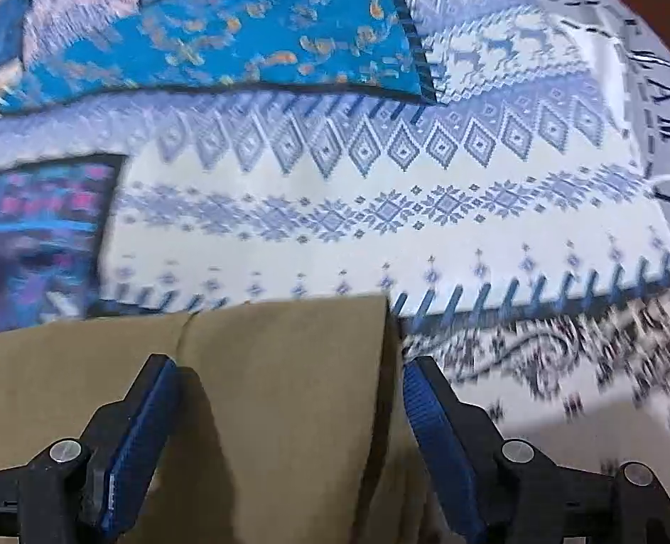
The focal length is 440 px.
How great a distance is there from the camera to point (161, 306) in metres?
0.161

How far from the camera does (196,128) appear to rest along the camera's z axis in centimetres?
18.3

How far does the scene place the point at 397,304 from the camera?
16.0 centimetres

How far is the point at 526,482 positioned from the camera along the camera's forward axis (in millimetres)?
68

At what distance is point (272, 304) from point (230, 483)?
0.187 feet

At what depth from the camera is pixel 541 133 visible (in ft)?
0.553

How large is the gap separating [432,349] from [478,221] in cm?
5.2

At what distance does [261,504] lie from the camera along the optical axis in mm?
99

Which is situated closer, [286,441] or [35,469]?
[35,469]

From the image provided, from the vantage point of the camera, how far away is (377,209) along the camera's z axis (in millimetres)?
179

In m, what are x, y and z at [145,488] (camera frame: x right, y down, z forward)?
(-0.038, 0.046, 0.077)

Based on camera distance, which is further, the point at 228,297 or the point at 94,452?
the point at 228,297

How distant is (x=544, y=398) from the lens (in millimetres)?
124

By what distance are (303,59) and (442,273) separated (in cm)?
13.1

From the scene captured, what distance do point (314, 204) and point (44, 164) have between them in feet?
0.423

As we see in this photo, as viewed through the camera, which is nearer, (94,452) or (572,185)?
(94,452)

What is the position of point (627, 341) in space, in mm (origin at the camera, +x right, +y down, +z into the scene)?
(95, 23, 118)

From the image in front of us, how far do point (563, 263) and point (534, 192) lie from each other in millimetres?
33

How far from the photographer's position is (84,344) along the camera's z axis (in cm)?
12.2

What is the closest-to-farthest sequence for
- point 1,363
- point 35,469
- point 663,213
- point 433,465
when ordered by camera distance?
point 35,469
point 433,465
point 1,363
point 663,213

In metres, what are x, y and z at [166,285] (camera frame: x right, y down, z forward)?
(-0.065, 0.005, 0.163)

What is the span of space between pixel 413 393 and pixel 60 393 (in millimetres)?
103

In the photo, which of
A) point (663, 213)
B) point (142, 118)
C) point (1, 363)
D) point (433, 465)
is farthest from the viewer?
point (142, 118)
